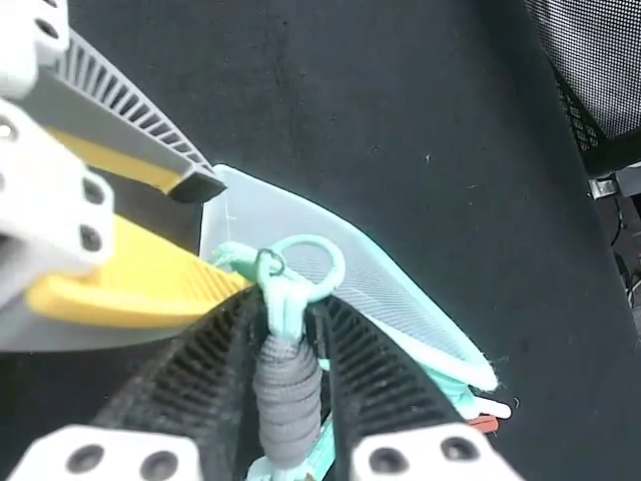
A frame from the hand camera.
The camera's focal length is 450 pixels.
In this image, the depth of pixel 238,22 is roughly 372 mm.
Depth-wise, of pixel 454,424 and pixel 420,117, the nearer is pixel 454,424.
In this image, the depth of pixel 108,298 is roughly 93 mm.
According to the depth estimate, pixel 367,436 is 81 mm from the camera.
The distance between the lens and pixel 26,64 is 102 mm.
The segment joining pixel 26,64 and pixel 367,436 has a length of 107 mm.
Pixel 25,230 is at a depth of 79 mm.
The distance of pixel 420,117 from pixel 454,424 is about 376 mm.
